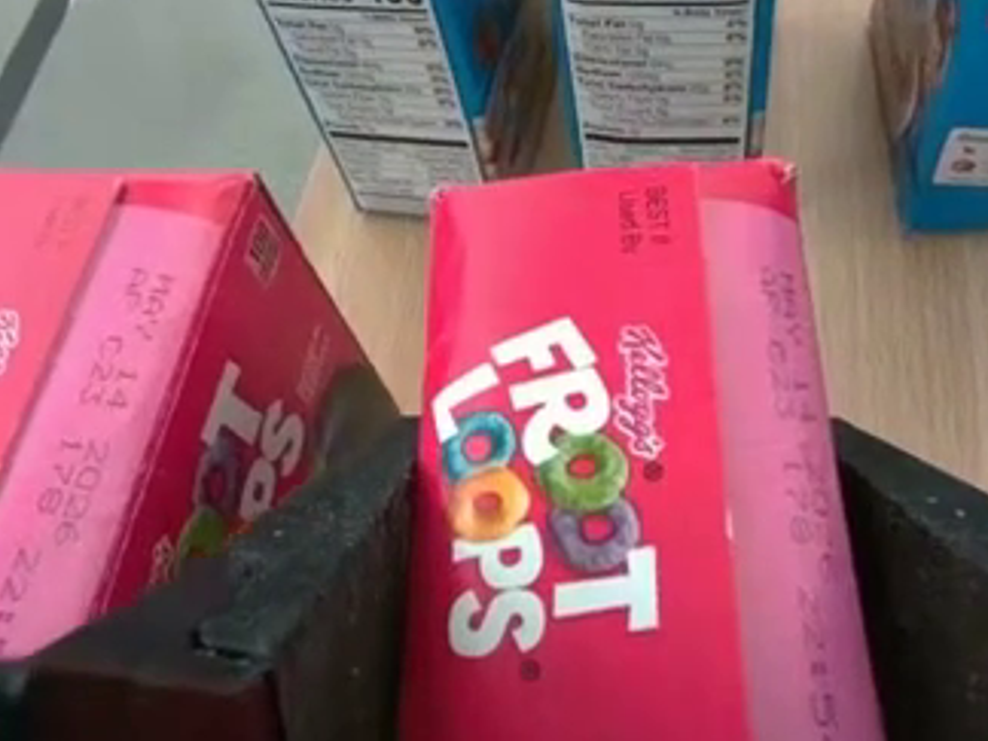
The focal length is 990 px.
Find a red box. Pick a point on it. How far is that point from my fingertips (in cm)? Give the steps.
Where the fingertips would meet: at (621, 459), depth ≈ 11.0 cm
Red box: at (638, 675), depth ≈ 7.6 cm
Forward = object depth - fingertip depth = 7.6 - 11.0 = -3.4 cm
Right of the fingertips ≈ -0.2 cm
Down from the fingertips ≈ 1.1 cm
Distance = √(forward² + right² + down²) = √((-3.4)² + (-0.2)² + 1.1²) = 3.6 cm
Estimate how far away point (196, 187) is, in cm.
11.1
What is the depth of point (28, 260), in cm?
10.6
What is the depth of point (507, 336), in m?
0.09
